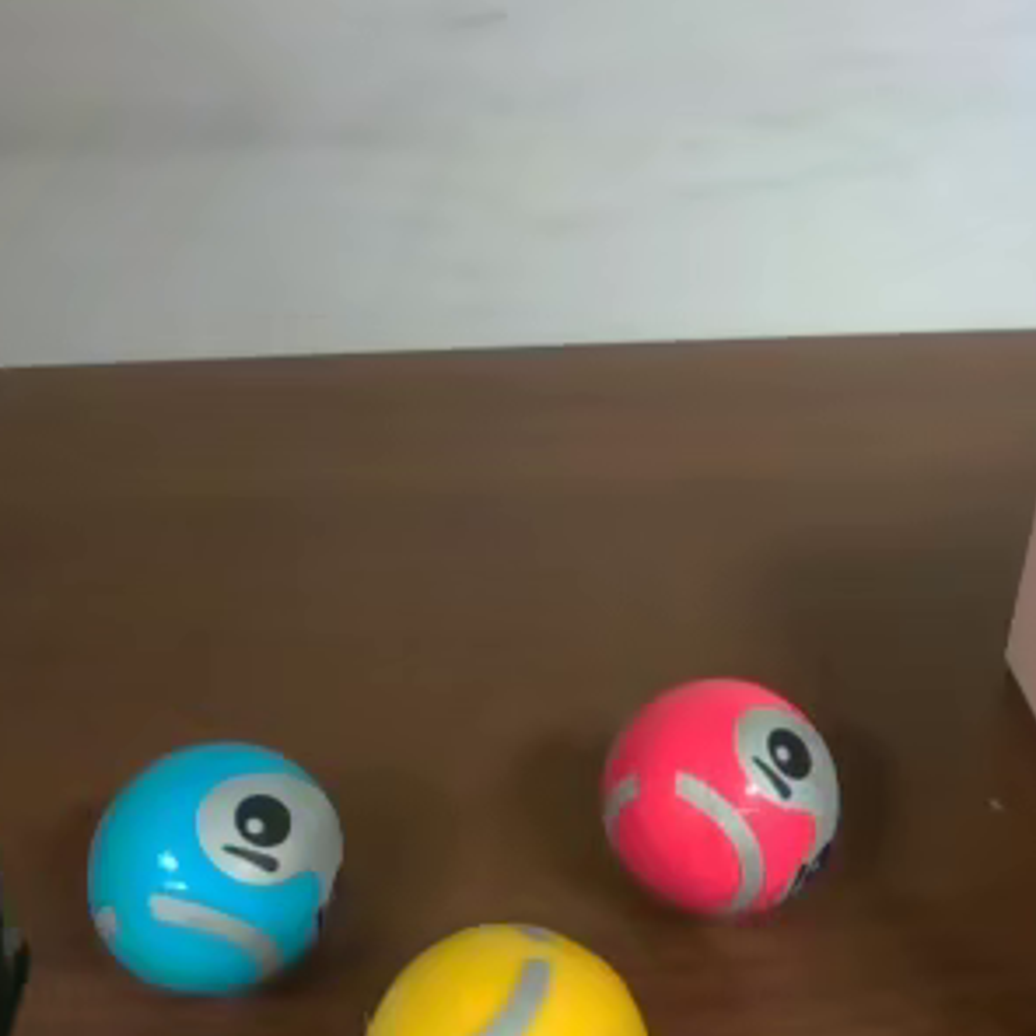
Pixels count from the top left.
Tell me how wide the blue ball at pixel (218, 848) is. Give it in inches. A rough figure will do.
2 in
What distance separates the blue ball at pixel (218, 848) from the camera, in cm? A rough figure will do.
25 cm
